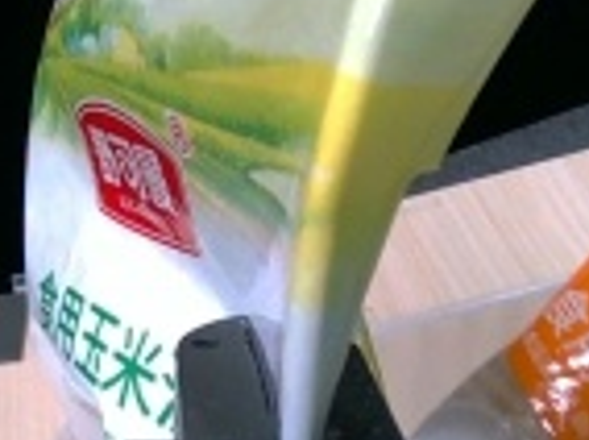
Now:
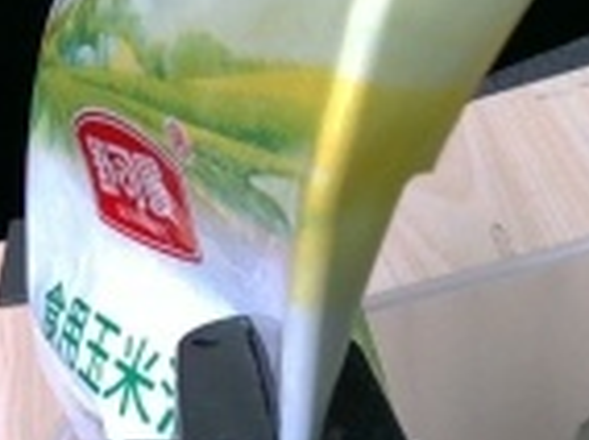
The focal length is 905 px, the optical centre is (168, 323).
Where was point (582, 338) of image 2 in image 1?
[408, 384]
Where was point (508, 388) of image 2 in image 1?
hidden
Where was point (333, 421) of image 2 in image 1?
on the gripper
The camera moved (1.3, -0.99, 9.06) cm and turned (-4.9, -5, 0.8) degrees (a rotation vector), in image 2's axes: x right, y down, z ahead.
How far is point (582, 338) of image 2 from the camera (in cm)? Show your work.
In image 1: (408, 384)
Lens distortion: small
Corrected for the turn = (408, 384) rotated by (4.9, 5, -0.8) degrees = (495, 303)
Shift in x = 495 - 582 = -87 px
Pixels from centre = 495 - 168 = 327 px
Depth = (focal length * move right - pixels from centre * move ahead) / shift = (905 * 1.3 - 327 * 9.06) / (-87) = (1176.5 - 2962.62) / (-87) = -1786.12 / (-87) = 20.5 cm
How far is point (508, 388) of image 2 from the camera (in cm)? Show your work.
In image 1: hidden, so can't triangulate
Depth by eye ≈ 20.8 cm
